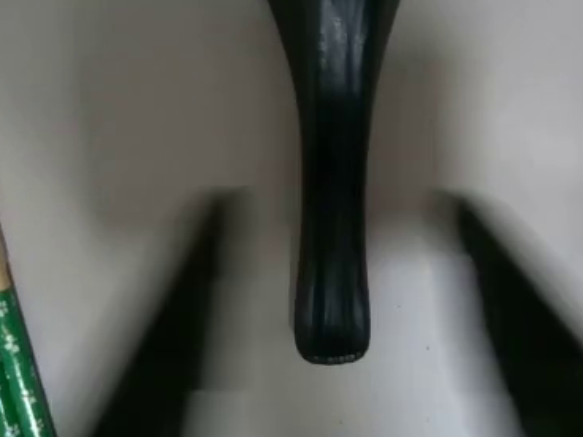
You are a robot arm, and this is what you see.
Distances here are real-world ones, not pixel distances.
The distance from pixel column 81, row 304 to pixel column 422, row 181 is 10.1 centimetres.
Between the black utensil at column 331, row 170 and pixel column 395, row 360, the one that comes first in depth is the black utensil at column 331, row 170.
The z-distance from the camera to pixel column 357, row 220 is 12.4 centimetres.
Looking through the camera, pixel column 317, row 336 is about 12.9 centimetres away.
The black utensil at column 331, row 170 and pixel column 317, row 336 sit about 4.2 centimetres from each other.
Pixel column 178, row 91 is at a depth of 12.8 centimetres.
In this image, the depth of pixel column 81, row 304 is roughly 14.7 centimetres.
